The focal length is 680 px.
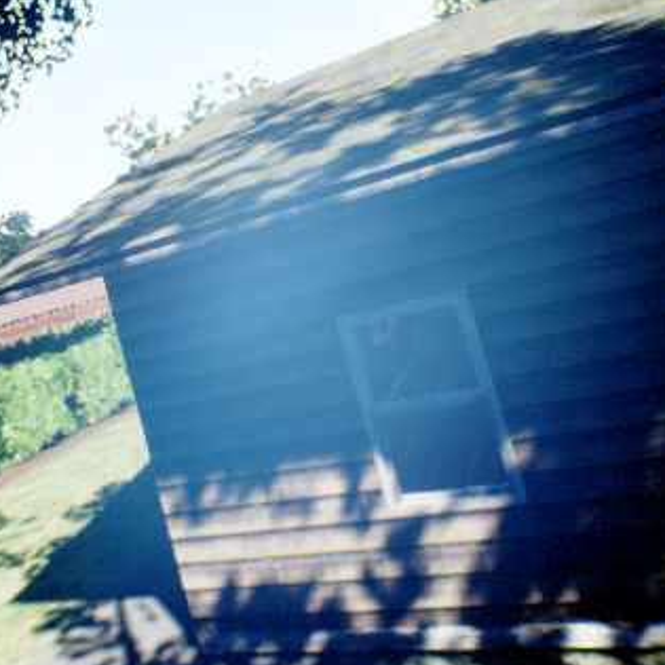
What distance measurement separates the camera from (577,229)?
15.9ft

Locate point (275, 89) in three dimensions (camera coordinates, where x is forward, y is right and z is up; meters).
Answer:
(9.85, -0.87, 3.73)

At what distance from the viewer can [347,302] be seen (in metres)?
5.44

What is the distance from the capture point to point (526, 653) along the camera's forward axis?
18.4 ft

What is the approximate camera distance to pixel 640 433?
5.05 metres

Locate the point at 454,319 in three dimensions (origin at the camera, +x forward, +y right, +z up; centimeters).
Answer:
(1536, 261, 40)

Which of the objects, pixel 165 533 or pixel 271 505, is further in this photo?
pixel 165 533

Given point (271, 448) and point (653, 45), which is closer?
point (653, 45)

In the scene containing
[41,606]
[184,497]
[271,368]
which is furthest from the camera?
[41,606]

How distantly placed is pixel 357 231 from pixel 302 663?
11.7 ft

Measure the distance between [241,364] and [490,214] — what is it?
7.82 ft

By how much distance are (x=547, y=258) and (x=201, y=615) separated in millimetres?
4345

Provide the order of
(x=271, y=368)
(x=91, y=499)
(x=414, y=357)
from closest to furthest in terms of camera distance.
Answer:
(x=271, y=368)
(x=91, y=499)
(x=414, y=357)

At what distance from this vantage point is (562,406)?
203 inches

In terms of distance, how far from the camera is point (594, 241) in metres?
4.83

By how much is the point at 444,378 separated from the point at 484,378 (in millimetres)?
8304

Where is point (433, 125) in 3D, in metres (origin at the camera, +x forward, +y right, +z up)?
(4.24, 0.64, 1.33)

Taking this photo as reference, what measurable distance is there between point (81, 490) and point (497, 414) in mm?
9742

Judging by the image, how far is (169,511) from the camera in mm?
6368

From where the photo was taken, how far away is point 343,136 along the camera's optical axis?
16.4ft

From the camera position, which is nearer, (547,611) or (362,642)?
(547,611)

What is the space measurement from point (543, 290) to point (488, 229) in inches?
22.3

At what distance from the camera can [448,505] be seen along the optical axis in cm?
555
